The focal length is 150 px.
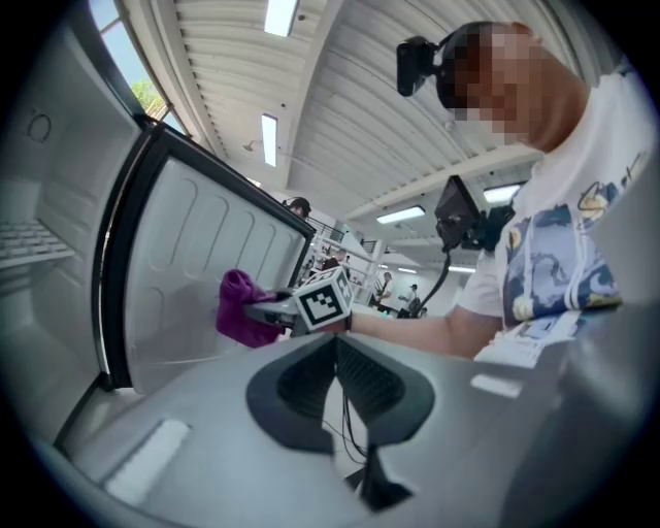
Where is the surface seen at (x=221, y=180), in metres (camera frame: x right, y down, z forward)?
(-0.176, -0.125, 0.198)

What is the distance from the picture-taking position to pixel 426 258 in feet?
13.944

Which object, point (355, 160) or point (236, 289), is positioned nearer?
point (236, 289)

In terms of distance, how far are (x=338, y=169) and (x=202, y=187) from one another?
2756 mm

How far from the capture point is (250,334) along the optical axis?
0.260m

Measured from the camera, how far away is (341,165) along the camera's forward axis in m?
2.358

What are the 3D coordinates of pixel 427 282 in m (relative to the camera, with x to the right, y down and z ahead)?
(2.787, 0.662, 4.153)

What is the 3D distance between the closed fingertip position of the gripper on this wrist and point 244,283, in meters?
0.200

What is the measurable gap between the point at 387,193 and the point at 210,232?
300.8 cm

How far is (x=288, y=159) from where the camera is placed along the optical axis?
7.749ft

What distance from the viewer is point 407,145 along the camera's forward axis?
1.500 m

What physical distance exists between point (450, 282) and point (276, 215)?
514.8cm

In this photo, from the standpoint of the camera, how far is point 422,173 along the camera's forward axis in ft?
6.054

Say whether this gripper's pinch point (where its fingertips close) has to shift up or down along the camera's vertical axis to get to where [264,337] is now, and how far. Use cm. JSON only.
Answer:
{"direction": "down", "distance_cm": 9.9}

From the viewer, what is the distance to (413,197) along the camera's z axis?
243.4cm

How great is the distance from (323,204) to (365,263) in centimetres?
195.1

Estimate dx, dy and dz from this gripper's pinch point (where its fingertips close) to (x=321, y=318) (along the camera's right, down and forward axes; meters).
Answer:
(-0.025, 0.032, 0.107)

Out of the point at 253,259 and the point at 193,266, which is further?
the point at 253,259

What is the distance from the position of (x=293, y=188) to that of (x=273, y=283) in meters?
3.993

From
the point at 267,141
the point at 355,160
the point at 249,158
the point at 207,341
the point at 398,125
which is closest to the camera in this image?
the point at 207,341

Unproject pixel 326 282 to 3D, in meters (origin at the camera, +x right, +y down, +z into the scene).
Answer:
(-0.009, 0.031, 0.212)

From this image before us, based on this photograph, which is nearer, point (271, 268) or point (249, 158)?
point (271, 268)

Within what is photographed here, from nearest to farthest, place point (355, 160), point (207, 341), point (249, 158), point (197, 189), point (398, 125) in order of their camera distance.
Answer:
point (197, 189) → point (207, 341) → point (398, 125) → point (355, 160) → point (249, 158)

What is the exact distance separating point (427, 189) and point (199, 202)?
246.9cm

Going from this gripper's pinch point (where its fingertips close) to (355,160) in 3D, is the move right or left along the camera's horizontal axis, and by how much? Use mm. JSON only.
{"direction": "right", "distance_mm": 331}

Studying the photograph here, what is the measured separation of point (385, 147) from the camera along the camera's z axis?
1673 millimetres

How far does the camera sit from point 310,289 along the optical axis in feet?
0.693
